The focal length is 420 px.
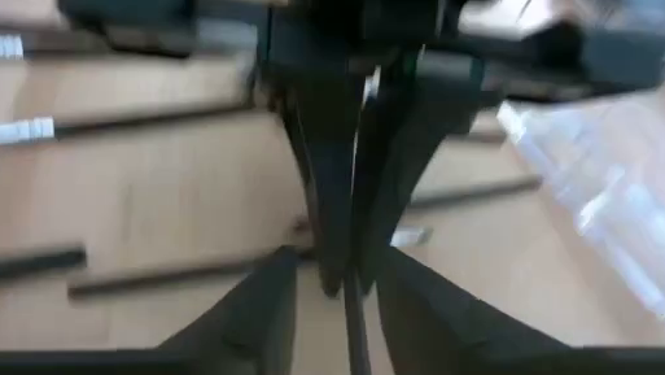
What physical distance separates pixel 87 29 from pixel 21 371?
9.7 cm

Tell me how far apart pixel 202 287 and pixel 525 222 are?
162 mm

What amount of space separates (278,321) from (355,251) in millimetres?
76

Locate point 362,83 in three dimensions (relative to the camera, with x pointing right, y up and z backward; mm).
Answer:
(8, 30, -124)

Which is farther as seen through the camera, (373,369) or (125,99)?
(125,99)

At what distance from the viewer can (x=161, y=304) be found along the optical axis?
0.134 m

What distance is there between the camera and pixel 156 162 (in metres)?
0.170

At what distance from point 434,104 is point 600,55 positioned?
52 mm

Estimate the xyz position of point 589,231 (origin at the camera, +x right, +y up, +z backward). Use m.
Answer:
(0.134, -0.023, -0.230)

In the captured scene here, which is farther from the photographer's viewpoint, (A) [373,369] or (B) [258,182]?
(B) [258,182]

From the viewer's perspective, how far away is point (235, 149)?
18.8cm

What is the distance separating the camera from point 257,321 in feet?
0.212

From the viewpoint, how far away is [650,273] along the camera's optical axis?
0.731 feet

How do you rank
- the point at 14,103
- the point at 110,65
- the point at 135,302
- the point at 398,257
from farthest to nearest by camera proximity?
the point at 110,65 → the point at 14,103 → the point at 135,302 → the point at 398,257

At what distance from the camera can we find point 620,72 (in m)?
0.132

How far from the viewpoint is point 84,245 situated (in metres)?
0.138

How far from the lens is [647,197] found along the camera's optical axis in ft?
0.879
